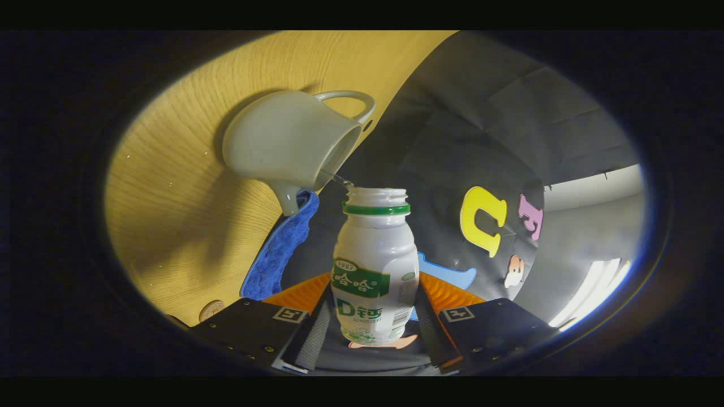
[request] Which has the lower depth value, point (x=320, y=281) or the bottle located at (x=375, y=265)? Answer in a sentence.
[reply] The bottle located at (x=375, y=265) is closest.
[request] Which has the lower depth value, point (x=438, y=165) or point (x=424, y=335)? Answer in a sentence.
[reply] Point (x=424, y=335) is closest.
[request] Which has the lower depth value, point (x=453, y=185) or point (x=344, y=271)? Answer in a sentence.
[reply] Point (x=344, y=271) is closest.
[request] Please tell me the depth of point (x=458, y=301) as seen from the camera. Tell me briefly.
[reply] About 83 mm from the camera.
